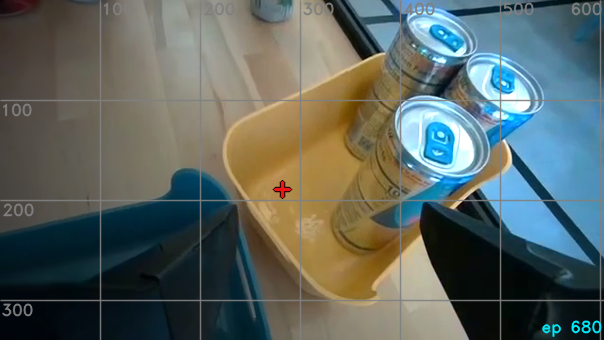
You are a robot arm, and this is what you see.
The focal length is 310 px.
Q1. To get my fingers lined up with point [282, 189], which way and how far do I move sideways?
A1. left by 2.8 centimeters

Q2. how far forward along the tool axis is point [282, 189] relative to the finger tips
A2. 15.8 centimeters

